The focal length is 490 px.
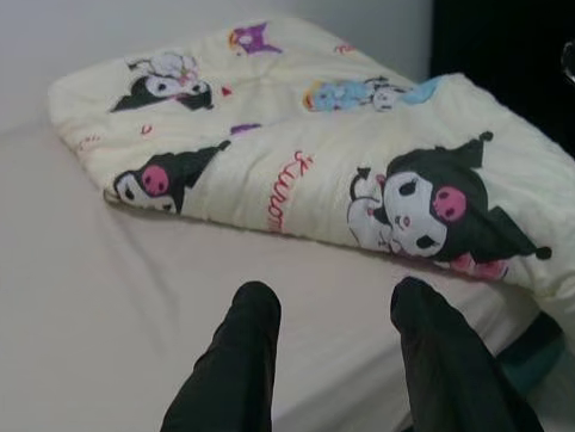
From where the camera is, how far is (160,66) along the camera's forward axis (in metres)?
1.007

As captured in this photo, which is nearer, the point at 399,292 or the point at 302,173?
the point at 399,292

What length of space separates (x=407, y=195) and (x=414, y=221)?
3.2 centimetres

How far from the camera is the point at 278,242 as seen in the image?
674 mm

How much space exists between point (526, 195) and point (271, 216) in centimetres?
31.5

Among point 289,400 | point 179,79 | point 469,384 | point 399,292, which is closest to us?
point 469,384

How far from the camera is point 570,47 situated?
0.658 feet

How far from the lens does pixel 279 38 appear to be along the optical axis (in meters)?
1.076

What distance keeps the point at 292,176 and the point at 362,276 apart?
6.18 inches

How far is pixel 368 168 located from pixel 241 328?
0.542 metres

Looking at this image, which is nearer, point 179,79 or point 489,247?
point 489,247

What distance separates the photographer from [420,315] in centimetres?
9.0

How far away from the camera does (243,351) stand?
0.076 m

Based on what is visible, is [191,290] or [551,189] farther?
[191,290]

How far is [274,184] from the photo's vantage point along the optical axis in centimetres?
64.7

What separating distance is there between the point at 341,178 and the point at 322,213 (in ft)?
0.166

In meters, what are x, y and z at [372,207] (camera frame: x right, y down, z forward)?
(0.103, -0.011, 0.593)

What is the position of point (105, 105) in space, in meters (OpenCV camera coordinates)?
(-0.342, -0.207, 0.933)

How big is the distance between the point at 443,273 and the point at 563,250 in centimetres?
13.7

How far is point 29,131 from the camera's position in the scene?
3.329 feet

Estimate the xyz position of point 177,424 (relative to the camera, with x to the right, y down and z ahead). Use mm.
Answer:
(-15, 28, 65)

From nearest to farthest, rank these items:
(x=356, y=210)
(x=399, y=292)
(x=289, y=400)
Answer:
(x=399, y=292) → (x=289, y=400) → (x=356, y=210)

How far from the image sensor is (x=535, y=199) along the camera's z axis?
534mm
